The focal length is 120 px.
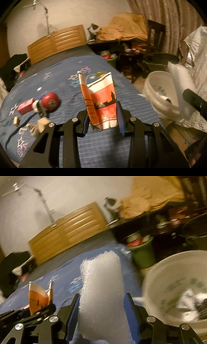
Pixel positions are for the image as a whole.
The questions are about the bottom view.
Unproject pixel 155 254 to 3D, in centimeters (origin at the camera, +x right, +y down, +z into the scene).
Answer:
(59.5, -7.0, 127.6)

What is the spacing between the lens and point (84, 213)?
188.3 cm

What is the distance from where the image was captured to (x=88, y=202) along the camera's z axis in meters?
1.863

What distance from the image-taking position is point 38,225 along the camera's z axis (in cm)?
195.9

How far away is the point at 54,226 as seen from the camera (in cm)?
194.9

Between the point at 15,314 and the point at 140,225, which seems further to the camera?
the point at 140,225

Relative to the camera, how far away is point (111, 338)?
0.354 feet

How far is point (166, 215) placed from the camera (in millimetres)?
1231

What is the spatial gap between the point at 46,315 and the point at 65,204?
82.40 inches

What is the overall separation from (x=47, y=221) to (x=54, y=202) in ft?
1.186

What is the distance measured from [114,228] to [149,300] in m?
1.259

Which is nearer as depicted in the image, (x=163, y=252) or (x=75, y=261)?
(x=75, y=261)

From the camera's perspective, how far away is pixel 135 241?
1.316 m

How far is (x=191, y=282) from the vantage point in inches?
13.44

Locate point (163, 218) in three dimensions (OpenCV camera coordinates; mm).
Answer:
(716, -509, 1255)

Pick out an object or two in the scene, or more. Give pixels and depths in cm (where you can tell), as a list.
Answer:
- bag (38, 298)
- green bucket (142, 253): 130.1 cm
- white bucket (160, 281): 33.8 cm

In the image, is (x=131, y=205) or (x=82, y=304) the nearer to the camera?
(x=82, y=304)

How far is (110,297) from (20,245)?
262.1cm
